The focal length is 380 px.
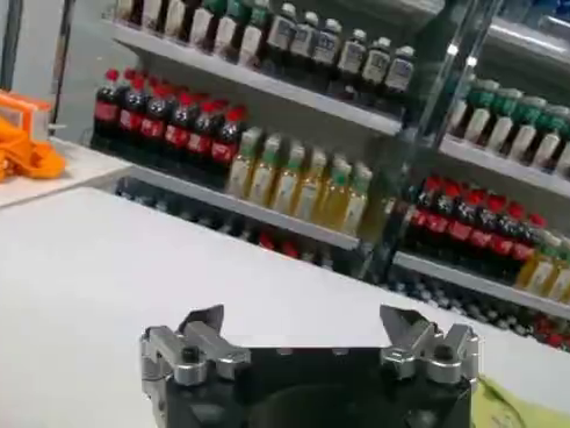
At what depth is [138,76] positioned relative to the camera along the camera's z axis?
45.02 inches

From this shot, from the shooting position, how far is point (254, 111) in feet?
4.502

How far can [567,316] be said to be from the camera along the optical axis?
1.194m

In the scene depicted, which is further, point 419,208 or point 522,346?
point 419,208

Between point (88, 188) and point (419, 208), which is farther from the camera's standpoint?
point (419, 208)

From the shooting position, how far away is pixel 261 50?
1113 mm

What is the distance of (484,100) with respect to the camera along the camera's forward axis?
44.19 inches

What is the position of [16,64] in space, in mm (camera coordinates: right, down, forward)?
(-1205, -670, 1707)

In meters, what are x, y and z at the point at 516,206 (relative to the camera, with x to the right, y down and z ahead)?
(0.755, -0.025, 1.251)

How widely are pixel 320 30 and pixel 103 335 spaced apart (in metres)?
1.011

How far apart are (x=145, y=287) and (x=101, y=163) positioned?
498mm

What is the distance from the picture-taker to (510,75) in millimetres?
1302

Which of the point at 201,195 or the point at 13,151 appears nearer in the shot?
the point at 13,151

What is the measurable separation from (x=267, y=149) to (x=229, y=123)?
0.134m

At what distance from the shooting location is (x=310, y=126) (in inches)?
55.38

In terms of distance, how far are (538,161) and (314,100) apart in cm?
70.3

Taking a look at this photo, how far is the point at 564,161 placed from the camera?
1.147m

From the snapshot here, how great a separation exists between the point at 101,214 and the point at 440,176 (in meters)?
1.182

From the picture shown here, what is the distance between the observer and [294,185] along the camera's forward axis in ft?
3.778

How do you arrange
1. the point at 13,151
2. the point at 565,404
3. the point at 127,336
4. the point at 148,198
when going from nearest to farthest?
the point at 127,336, the point at 565,404, the point at 13,151, the point at 148,198

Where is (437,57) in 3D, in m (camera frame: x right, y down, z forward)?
(0.402, -0.413, 1.017)

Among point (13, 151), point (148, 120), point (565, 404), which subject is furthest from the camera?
point (148, 120)

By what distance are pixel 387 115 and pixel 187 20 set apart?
63.4 cm
